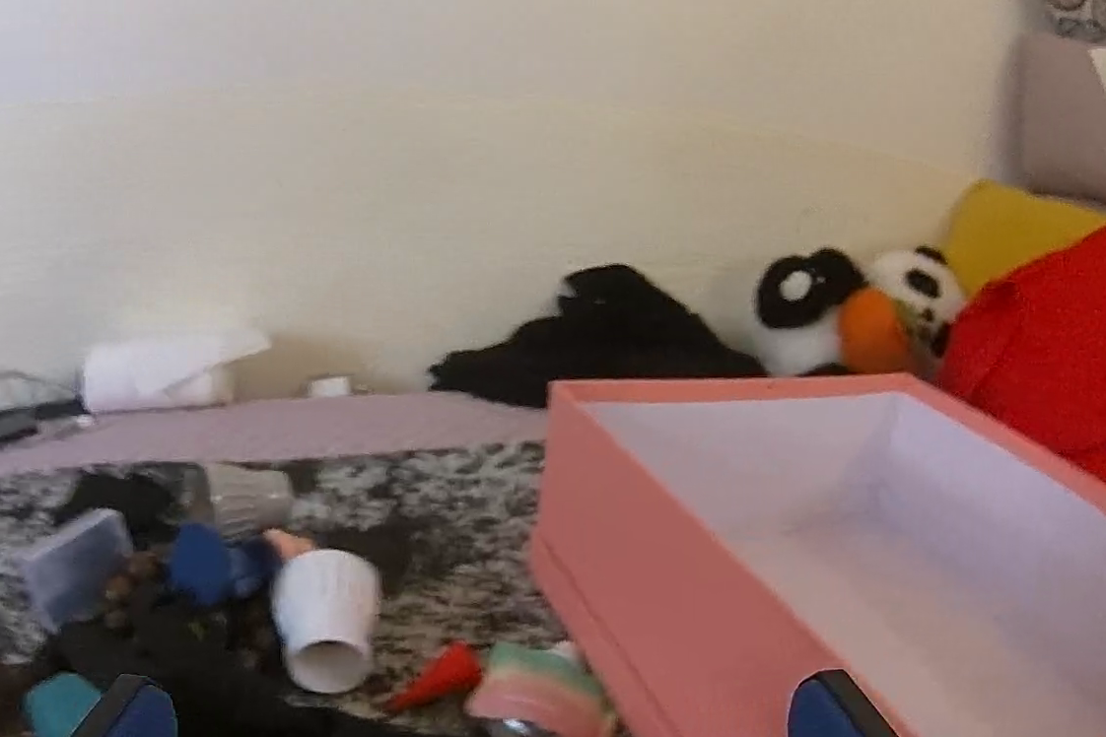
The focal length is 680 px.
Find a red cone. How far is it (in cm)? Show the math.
Location: (444, 673)
Edges: (408, 710), (479, 650)
Apparent size = sqrt((479 - 408)^2 + (710 - 650)^2) = 93 px
Real size: about 4.8 cm
Depth = focal length * real size / apparent size = 680 * 4.8 / 93 = 35.1 cm
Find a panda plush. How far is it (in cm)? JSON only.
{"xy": [853, 316], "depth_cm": 68.1}
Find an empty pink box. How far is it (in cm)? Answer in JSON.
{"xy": [863, 572], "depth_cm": 44.3}
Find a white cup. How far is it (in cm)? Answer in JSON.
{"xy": [330, 607], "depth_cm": 34.1}
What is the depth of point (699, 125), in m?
0.759
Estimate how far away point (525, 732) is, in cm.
29.7
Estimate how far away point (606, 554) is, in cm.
33.4
